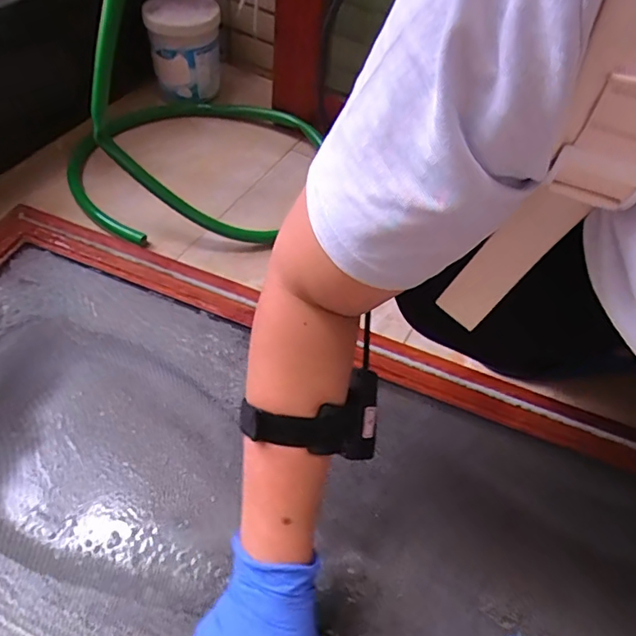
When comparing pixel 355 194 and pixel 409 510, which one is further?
pixel 409 510

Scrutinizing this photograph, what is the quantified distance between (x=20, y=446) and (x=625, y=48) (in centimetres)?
55.8

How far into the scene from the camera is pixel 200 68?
801mm

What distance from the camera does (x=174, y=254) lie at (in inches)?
26.70

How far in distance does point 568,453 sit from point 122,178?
2.175 ft

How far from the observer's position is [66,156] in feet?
2.550

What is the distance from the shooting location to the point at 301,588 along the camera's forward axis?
0.354 m

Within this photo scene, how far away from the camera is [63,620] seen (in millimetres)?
416

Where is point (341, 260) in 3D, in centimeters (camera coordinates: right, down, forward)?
(1.3, -3.1, 27.8)

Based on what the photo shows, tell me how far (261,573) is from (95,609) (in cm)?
17.8

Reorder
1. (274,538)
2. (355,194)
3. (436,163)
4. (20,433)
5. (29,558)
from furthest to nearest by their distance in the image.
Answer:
1. (20,433)
2. (29,558)
3. (274,538)
4. (355,194)
5. (436,163)

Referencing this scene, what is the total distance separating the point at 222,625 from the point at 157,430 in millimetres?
217

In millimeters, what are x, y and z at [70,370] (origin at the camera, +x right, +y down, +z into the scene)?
(-270, 57, 548)

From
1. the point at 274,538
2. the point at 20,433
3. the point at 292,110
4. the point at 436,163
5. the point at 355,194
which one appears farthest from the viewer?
the point at 292,110

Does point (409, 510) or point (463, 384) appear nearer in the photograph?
point (409, 510)

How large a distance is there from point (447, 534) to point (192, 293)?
0.374 metres

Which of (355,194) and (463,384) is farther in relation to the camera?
(463,384)

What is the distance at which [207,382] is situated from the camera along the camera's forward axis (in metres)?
0.555

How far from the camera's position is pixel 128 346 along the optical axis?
57.4 cm

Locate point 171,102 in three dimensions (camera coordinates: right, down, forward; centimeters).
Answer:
(-24.2, -35.6, 82.1)

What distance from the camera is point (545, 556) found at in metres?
0.491

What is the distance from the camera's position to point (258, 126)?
83.7 centimetres

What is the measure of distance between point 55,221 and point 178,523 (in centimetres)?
43.3
